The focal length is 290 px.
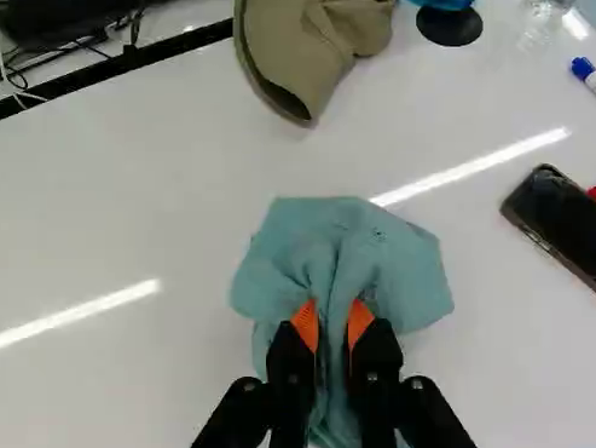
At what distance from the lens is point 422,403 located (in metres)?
0.101

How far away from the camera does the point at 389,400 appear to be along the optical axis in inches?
4.13

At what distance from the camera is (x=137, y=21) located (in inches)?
17.45

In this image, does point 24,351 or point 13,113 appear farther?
point 13,113

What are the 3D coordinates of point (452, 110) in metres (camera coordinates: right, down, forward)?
(0.189, -0.137, 0.351)

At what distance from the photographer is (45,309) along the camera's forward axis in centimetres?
30.9

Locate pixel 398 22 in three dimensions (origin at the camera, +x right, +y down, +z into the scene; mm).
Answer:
(139, -273, 415)

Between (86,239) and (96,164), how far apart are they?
0.306 ft

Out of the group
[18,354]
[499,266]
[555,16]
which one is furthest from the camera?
[555,16]

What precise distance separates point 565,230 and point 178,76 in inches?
19.19

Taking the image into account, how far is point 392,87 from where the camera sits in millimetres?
374

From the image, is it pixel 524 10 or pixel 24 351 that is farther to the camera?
pixel 524 10

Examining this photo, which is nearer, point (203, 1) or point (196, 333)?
point (196, 333)

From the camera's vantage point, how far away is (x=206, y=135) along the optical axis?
37.4 cm

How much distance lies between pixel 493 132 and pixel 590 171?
0.116 m

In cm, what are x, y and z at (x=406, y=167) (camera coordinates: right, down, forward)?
(12.5, -6.4, 32.8)

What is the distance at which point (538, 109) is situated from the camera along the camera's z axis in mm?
339

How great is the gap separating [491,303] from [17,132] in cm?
58.4

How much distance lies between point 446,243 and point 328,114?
208 mm

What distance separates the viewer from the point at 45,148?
38.9cm

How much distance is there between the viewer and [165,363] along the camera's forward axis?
0.899 ft

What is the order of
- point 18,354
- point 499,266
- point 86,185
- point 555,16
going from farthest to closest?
point 555,16
point 86,185
point 18,354
point 499,266

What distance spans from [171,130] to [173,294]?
201mm
